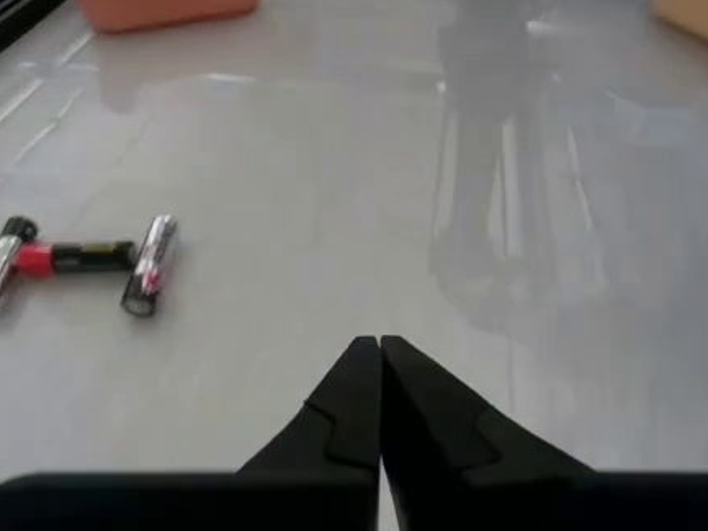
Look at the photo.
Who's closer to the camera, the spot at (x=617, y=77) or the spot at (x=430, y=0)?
spot at (x=617, y=77)

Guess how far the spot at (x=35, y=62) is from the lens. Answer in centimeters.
35.9

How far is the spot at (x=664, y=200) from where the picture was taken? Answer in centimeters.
28.0

